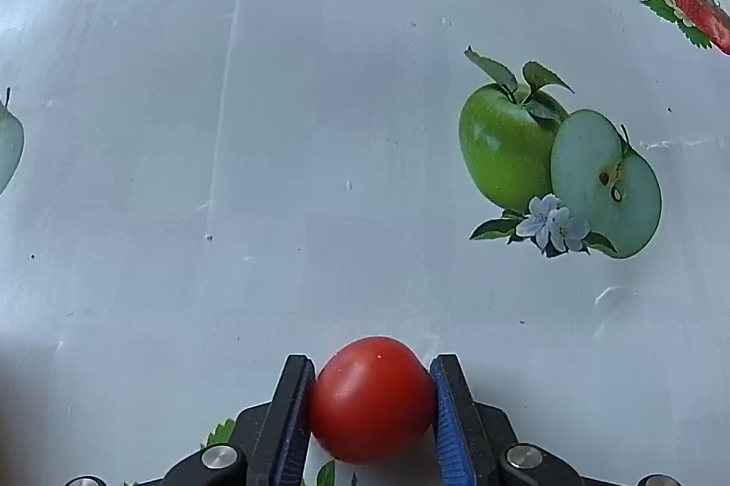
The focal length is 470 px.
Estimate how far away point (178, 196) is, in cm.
13.9
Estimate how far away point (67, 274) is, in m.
0.127
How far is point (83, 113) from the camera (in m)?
0.141
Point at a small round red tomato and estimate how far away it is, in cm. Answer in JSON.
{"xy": [374, 395], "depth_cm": 10.2}
